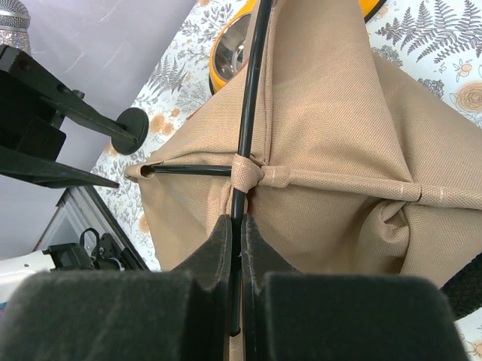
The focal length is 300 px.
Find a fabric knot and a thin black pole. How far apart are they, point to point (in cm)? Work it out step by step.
Fabric knot: at (246, 173), depth ≈ 13.7 cm
Thin black pole: at (254, 60), depth ≈ 13.7 cm
Difference across the image ≈ 5.3 cm
Depth difference = 13.7 − 13.7 = 0.0 cm
Straight-line distance = √(difference across the image² + depth difference²) = √(5.3² + 0.0²) = 5.3 cm
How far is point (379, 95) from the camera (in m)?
0.159
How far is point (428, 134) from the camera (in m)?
0.165
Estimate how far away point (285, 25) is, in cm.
18.2
